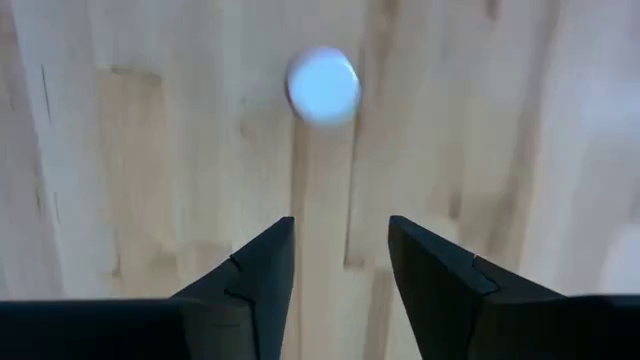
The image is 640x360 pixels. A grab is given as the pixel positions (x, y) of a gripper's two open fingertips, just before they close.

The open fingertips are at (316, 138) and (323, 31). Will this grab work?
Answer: Yes

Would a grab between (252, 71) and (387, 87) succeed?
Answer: Yes

